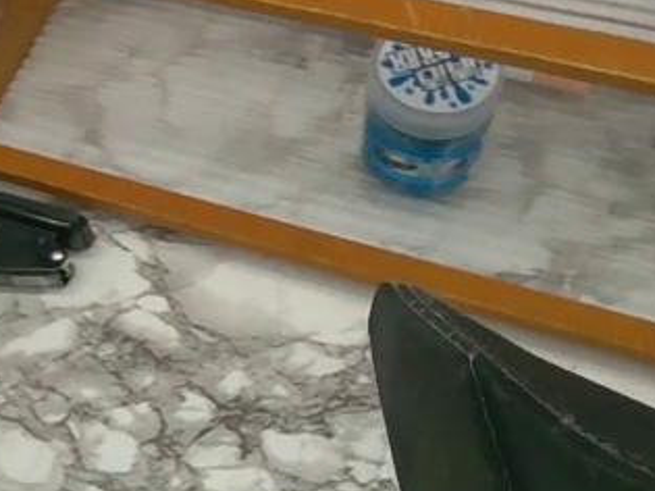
**Of the spot at pixel (42, 425) and the spot at pixel (312, 65), which lies nearer to the camera?
[a] the spot at pixel (42, 425) [b] the spot at pixel (312, 65)**
[a]

**distance camera the spot at pixel (142, 388)
[a] 292 mm [b] 454 mm [c] 706 mm**
[b]

**What's the range from the camera to the spot at pixel (583, 240)?
[a] 510 mm [b] 286 mm [c] 160 mm [d] 910 mm**
[a]

